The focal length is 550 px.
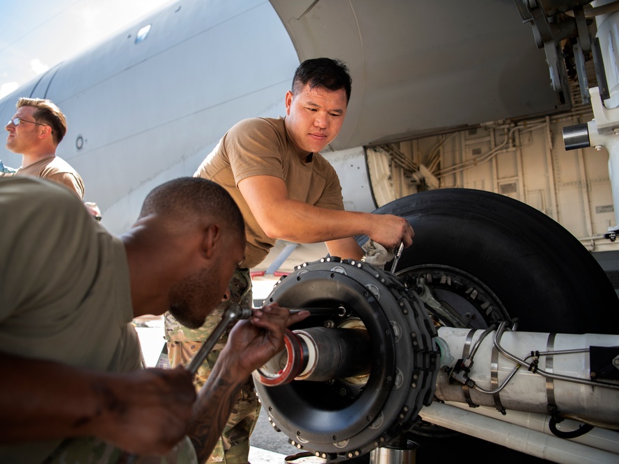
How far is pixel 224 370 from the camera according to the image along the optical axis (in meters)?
1.11

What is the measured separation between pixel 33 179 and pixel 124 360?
393mm

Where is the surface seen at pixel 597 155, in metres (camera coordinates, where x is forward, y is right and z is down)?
(3.16, 1.66, -0.44)

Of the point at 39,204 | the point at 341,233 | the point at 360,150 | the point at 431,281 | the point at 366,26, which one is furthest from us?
the point at 360,150

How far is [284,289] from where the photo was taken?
1.48 m

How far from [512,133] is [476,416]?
7.06 feet

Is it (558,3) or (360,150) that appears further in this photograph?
(360,150)

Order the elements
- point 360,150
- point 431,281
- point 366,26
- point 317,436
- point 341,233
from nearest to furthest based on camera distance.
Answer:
point 317,436 < point 341,233 < point 431,281 < point 366,26 < point 360,150

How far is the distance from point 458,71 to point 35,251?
2.41m

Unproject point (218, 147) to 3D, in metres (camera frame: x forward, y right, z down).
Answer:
(1.80, -0.30, -0.28)

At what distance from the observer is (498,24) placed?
98.3 inches

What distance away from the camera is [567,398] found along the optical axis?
54.1 inches

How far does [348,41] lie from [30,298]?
2240 millimetres

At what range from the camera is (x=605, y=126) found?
5.07ft

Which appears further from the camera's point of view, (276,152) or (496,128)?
(496,128)

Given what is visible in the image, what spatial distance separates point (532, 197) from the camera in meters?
3.31

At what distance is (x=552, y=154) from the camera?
10.7 feet

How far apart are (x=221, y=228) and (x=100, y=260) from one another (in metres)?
0.25

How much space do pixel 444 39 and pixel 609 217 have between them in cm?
144

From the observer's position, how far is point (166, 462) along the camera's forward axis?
0.95 meters

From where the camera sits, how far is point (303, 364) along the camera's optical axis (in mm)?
1200

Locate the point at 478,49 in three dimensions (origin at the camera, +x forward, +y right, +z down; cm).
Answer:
(259, 80, -87)

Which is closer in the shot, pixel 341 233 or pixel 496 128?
pixel 341 233
